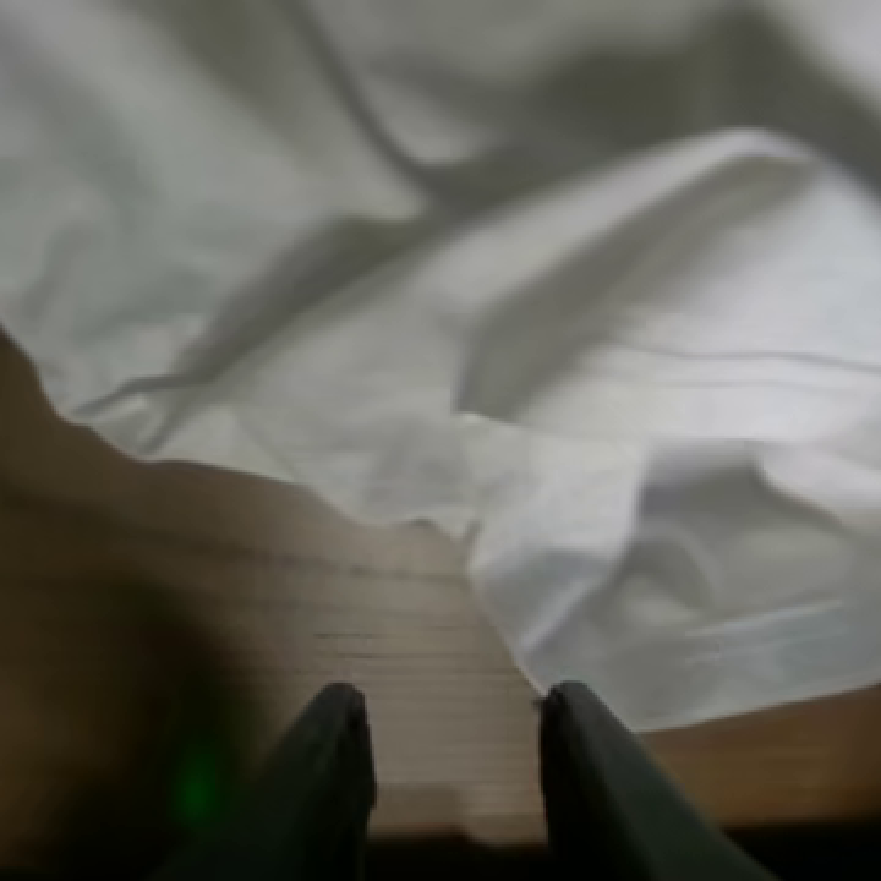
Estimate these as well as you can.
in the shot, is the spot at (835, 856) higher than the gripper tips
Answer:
no
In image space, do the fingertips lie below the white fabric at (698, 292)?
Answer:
yes
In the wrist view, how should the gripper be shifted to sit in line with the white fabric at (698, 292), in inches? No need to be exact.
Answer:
right 2; up 1
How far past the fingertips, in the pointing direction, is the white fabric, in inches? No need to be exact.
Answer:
3
